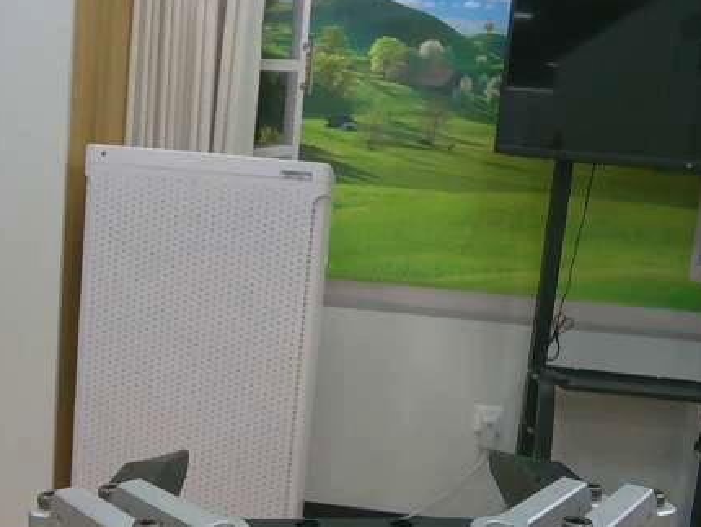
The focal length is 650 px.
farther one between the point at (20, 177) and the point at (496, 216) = the point at (496, 216)
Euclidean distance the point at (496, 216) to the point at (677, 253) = 1.7 feet
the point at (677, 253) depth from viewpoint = 6.2 feet
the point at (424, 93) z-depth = 6.3 feet
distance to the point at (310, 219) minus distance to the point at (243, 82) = -1.2 feet
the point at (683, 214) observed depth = 6.2 feet
